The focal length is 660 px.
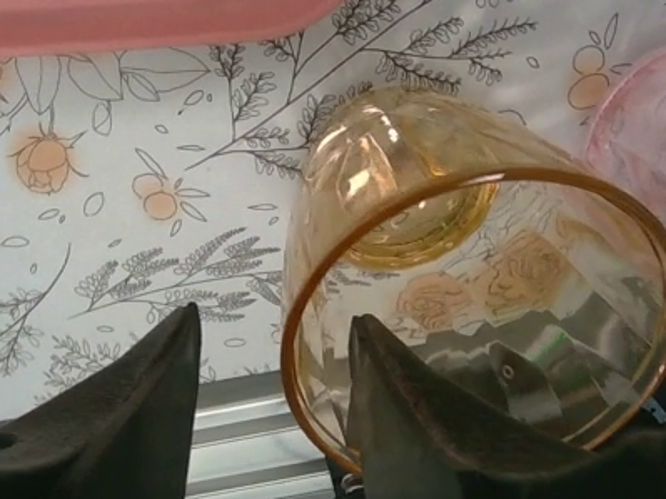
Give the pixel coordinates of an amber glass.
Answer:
(481,297)

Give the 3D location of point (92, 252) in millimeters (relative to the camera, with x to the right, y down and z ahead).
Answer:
(-81, 1, 216)

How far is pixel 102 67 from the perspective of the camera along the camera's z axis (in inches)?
7.30

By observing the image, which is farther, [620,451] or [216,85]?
[216,85]

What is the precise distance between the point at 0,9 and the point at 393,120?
0.111 metres

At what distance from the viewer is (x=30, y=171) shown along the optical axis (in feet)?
0.650

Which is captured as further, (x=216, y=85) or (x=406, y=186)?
(x=216, y=85)

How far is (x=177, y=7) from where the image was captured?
6.95 inches

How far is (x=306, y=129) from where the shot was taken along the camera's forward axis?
0.666 feet

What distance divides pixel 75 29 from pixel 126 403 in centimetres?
12.6

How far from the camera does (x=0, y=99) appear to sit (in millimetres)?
186

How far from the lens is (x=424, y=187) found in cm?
11.7

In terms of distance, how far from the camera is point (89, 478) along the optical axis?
6.1 centimetres

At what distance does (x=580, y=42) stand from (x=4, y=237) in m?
0.191

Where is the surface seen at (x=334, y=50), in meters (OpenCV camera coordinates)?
(0.000, -0.058, 0.192)

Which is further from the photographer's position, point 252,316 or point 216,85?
point 252,316

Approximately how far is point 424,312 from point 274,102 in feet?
0.321

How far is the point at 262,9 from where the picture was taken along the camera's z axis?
17.9 cm
